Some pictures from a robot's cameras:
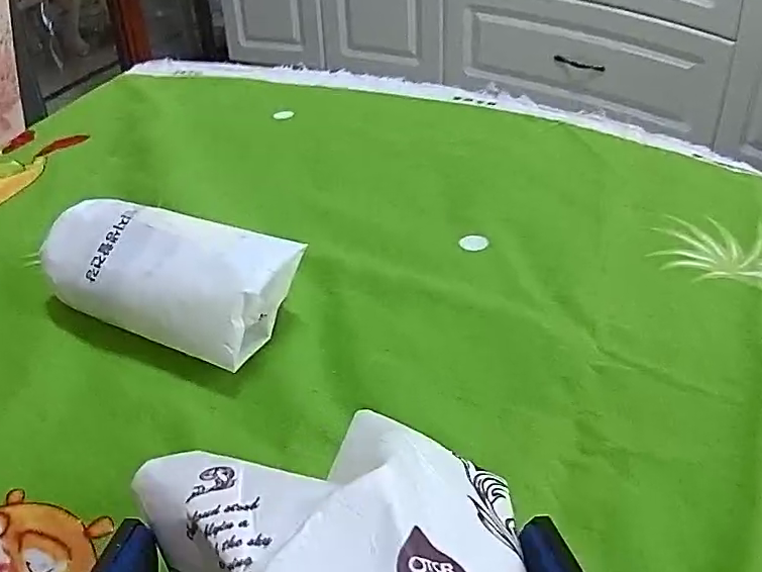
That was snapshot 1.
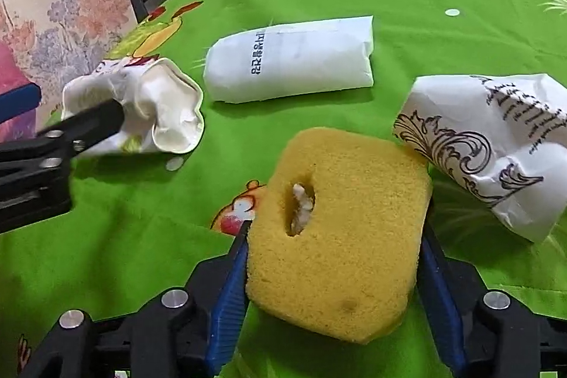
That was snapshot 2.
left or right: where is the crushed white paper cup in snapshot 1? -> left
